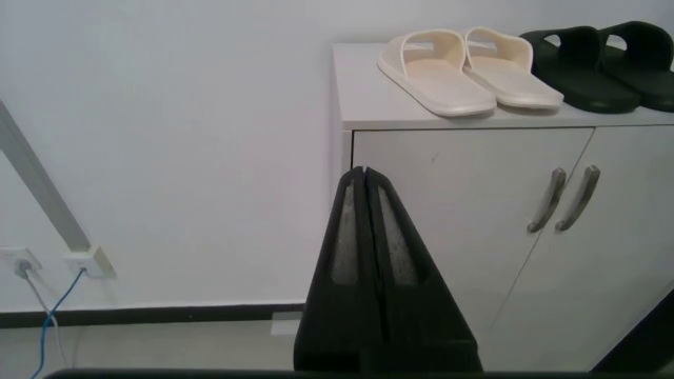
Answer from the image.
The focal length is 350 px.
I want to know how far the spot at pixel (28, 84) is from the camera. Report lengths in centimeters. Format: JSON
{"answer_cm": 48.7}

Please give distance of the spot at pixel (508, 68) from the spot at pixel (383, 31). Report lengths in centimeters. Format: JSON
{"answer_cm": 20.0}

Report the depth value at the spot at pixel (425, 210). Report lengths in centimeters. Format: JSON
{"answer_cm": 34.3}

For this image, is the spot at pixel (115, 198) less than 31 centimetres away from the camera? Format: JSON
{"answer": false}

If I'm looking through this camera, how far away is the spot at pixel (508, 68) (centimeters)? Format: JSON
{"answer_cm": 34.1}

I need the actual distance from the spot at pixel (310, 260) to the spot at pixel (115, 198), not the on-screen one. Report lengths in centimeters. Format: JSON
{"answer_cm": 38.0}

